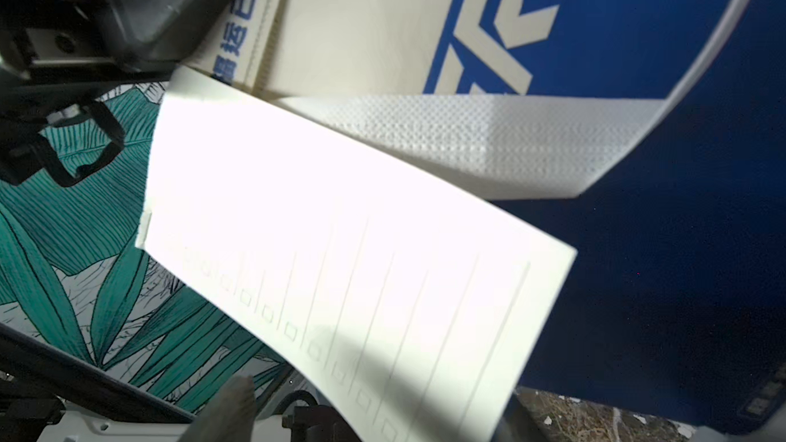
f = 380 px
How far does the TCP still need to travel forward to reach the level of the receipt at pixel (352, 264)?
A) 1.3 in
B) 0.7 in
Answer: B
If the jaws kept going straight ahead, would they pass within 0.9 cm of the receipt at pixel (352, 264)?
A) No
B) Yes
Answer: A
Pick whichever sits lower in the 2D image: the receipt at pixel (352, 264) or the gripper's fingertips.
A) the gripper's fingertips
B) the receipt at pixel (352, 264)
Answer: A
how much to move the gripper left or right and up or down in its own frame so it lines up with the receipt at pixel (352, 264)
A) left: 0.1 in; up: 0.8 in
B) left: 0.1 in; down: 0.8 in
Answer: A
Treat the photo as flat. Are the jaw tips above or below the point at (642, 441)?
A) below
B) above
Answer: B
